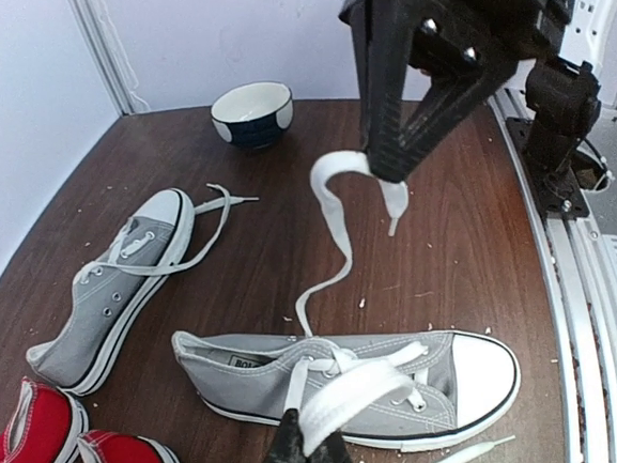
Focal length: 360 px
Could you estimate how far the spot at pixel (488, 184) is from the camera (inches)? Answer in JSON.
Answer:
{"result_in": 15.5}
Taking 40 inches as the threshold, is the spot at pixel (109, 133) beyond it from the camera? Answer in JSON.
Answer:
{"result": false}
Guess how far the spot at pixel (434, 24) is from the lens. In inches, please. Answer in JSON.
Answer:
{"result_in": 4.5}
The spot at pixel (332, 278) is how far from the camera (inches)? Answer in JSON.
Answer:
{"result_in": 13.3}
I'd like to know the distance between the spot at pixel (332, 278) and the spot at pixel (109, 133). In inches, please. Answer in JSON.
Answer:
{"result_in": 21.7}
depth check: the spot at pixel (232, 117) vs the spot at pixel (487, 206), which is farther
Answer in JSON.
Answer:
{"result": "spot at pixel (232, 117)"}
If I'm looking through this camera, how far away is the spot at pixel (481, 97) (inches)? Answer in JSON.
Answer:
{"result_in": 5.1}
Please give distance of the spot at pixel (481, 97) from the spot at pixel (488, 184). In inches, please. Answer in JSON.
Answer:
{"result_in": 11.8}
